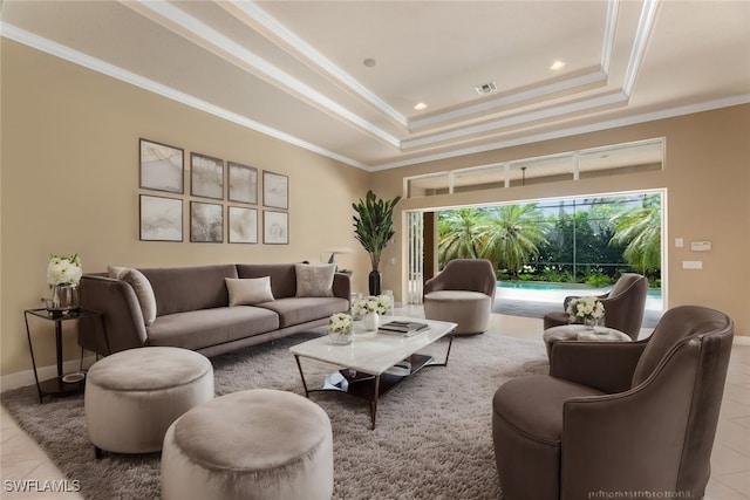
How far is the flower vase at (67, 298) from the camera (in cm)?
264.1
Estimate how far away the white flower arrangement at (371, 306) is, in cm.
296.1
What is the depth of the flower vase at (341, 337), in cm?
258.8
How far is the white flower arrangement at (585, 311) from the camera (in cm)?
262.5
